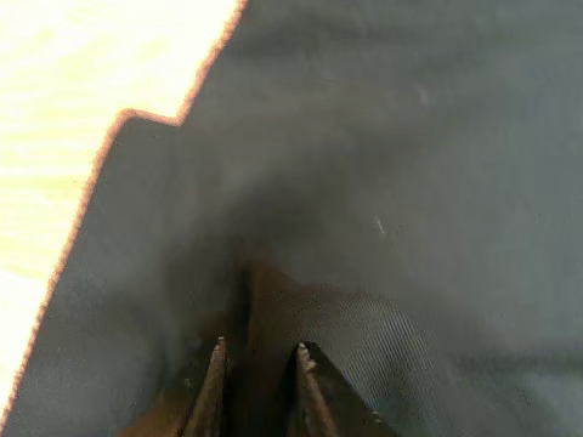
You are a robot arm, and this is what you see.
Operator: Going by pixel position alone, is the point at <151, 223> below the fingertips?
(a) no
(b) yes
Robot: a
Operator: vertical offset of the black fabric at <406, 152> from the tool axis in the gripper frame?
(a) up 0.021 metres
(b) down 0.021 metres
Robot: a
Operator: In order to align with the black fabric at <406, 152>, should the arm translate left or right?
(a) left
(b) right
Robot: b
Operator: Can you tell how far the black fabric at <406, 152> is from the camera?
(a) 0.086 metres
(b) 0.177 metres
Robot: b
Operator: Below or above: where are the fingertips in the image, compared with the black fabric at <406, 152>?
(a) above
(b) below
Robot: b
